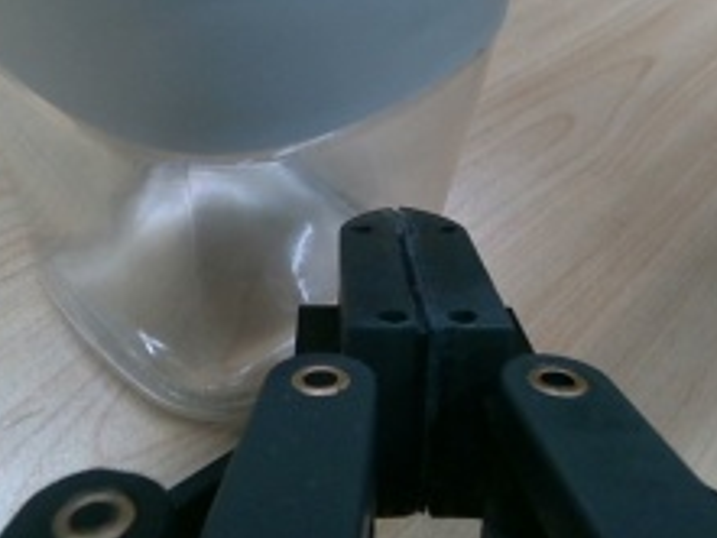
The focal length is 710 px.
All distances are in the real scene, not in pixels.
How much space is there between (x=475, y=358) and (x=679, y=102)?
261 millimetres

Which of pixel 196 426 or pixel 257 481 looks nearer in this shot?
pixel 257 481

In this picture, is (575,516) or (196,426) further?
(196,426)

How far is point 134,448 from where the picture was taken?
0.572ft

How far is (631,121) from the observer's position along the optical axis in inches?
11.31

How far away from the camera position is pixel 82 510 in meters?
0.059

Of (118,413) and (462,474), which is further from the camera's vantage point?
(118,413)

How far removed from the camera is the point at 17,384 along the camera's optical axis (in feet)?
0.572

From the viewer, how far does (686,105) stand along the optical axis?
0.982 feet

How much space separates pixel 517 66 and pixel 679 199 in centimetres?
8.6

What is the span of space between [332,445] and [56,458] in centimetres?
12.6

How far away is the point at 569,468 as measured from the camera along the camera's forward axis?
62mm

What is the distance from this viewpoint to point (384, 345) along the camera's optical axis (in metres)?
0.084

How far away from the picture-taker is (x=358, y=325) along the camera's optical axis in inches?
3.29

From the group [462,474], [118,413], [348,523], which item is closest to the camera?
[348,523]

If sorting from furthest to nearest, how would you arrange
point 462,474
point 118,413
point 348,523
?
point 118,413
point 462,474
point 348,523

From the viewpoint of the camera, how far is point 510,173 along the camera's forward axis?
0.851 feet

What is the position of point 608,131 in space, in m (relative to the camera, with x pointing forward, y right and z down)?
(0.282, 0.099, -0.055)

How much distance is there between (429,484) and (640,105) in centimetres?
25.3

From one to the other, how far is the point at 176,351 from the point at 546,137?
0.541ft

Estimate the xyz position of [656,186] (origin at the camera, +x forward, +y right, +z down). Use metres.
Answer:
(0.267, 0.111, -0.031)

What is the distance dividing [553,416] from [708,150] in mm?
253

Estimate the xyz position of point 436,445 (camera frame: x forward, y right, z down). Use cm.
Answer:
(8.6, 0.9, 2.1)
